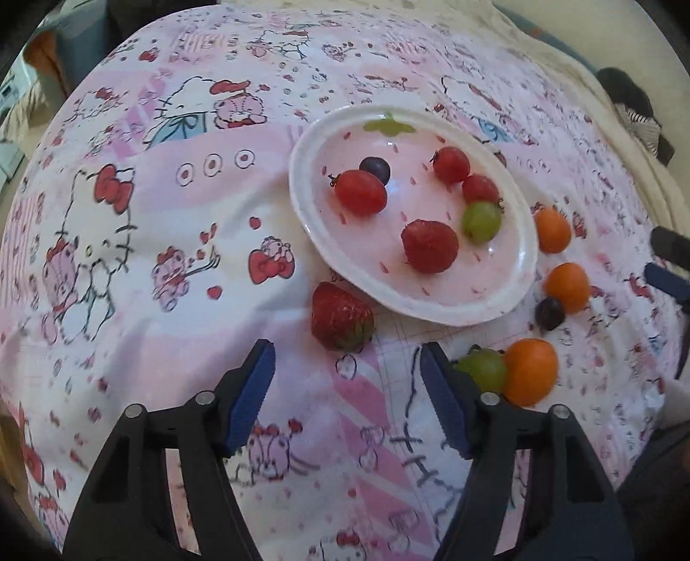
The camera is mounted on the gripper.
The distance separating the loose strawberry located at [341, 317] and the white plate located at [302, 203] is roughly 69 mm.
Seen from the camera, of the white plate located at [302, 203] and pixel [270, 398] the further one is the white plate located at [302, 203].
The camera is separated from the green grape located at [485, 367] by 129 mm.
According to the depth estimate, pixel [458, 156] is 192 mm from the camera.
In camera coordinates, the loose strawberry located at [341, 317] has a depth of 122 mm.
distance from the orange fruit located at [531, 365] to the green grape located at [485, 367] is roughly 29 mm
